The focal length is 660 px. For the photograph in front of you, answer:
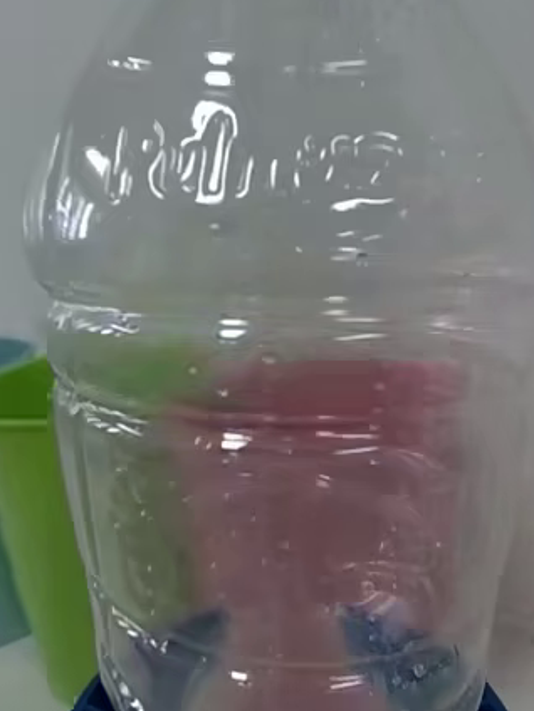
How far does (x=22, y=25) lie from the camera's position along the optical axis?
1.853 feet

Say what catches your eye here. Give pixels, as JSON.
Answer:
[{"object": "bottle", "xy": [289, 383]}]

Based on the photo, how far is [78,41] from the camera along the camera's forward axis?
1.786ft

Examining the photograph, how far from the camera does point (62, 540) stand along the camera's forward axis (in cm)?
39.9

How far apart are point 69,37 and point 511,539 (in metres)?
0.51

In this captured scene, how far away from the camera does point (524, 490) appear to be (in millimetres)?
436

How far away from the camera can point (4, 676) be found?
0.48 meters

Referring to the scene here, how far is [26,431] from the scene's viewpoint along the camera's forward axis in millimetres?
375

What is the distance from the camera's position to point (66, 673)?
1.431 feet

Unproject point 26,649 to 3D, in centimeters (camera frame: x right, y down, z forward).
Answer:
(-19.3, 23.5, 50.9)

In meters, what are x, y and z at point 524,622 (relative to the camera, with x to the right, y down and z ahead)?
(0.191, 0.199, 0.467)

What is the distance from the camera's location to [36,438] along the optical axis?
0.38 m
